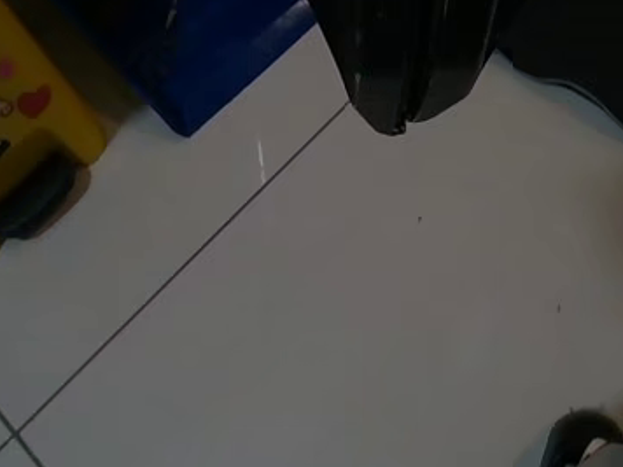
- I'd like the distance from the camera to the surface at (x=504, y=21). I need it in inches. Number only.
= 2.9
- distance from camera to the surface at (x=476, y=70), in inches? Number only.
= 3.1
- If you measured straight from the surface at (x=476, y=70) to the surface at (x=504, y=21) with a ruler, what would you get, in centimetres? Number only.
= 0.8
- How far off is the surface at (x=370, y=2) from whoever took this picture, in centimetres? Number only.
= 7.0
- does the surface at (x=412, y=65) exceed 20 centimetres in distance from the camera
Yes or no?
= No
